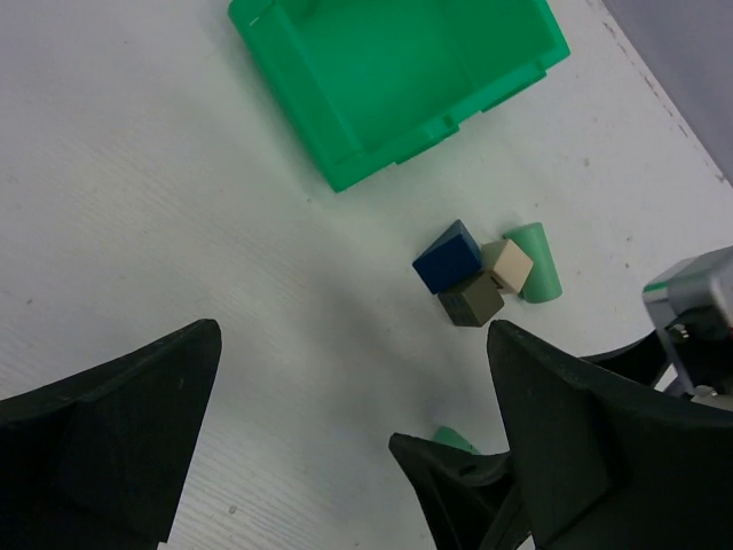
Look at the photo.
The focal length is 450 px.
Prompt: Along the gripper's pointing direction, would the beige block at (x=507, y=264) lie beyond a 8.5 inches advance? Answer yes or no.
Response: No.

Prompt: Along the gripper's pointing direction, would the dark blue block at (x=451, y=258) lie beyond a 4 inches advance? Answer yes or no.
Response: Yes.

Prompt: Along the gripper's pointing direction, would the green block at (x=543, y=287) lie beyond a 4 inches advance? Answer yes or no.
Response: Yes.

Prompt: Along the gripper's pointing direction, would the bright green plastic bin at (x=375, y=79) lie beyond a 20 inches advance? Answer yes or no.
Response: No.

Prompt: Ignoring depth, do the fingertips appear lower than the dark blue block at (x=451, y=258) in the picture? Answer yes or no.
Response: Yes.

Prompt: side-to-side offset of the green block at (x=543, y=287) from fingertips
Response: It comes to 5.5 inches to the right.

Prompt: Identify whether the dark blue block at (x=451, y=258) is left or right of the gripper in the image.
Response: Confirmed: right.

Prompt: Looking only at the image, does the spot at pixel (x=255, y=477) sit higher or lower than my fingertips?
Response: In the image, the spot at pixel (x=255, y=477) appears lower than the fingertips.

